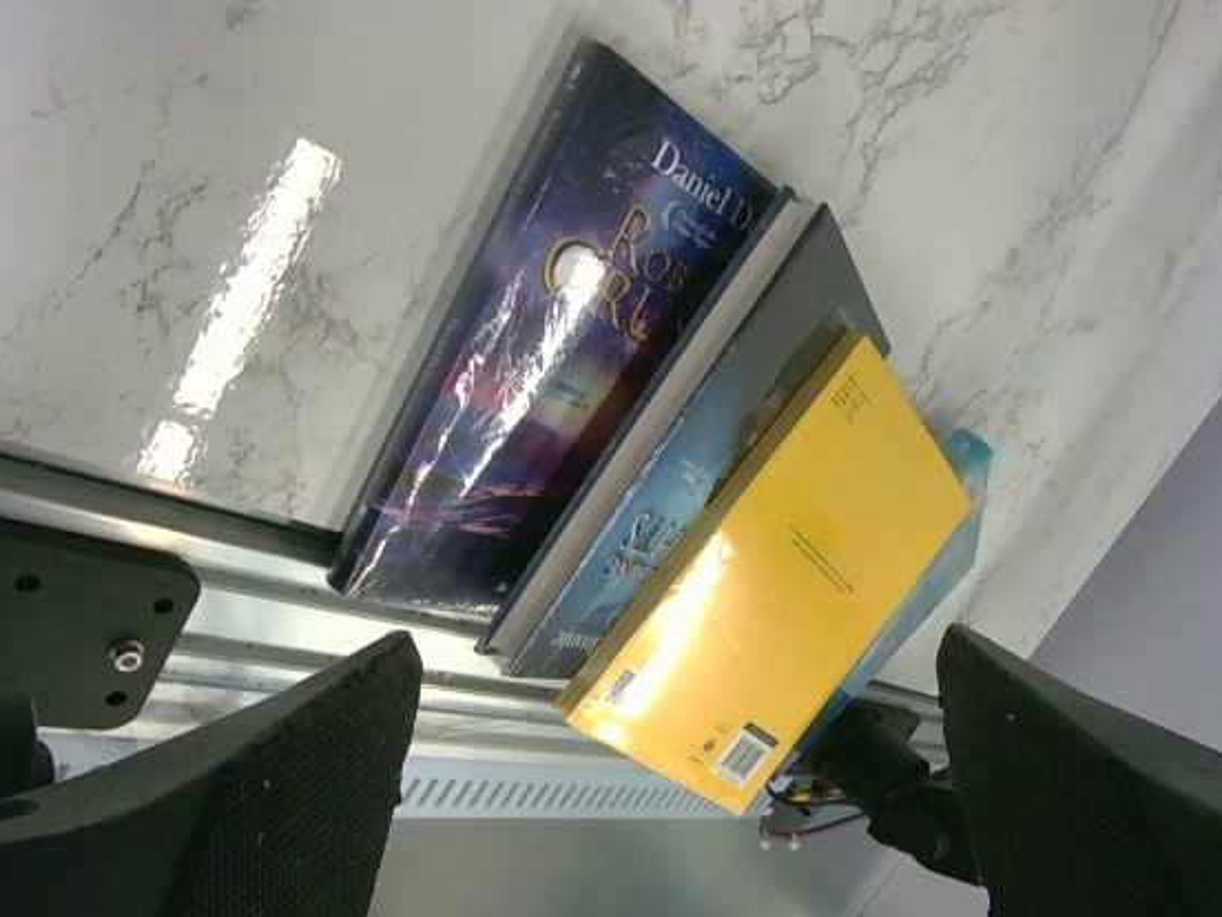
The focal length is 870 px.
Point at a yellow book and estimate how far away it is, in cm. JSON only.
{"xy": [725, 658], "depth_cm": 41.4}
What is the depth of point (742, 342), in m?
0.335
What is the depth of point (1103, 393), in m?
0.666
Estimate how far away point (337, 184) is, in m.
0.274
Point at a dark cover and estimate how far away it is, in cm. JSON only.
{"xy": [627, 211], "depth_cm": 31.7}
